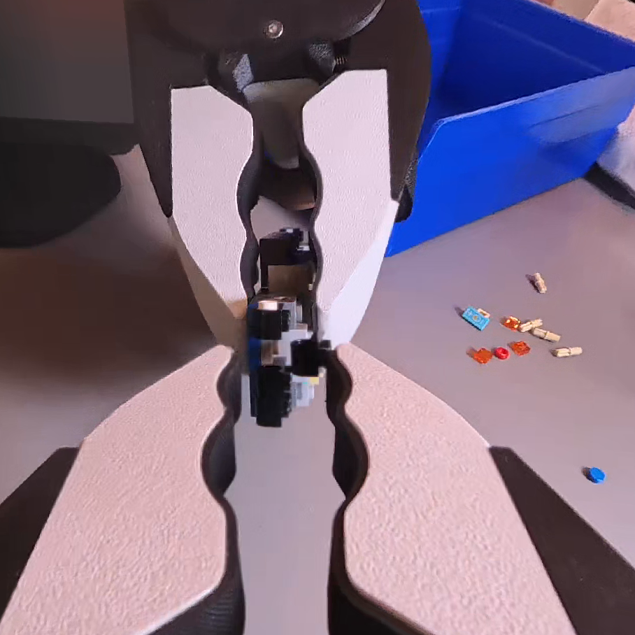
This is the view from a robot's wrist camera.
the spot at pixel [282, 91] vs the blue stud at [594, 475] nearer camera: spot at pixel [282, 91]
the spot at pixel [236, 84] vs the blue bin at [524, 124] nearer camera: spot at pixel [236, 84]
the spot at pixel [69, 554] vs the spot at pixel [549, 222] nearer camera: spot at pixel [69, 554]
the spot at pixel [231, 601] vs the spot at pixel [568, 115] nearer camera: spot at pixel [231, 601]
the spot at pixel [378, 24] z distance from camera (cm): 19
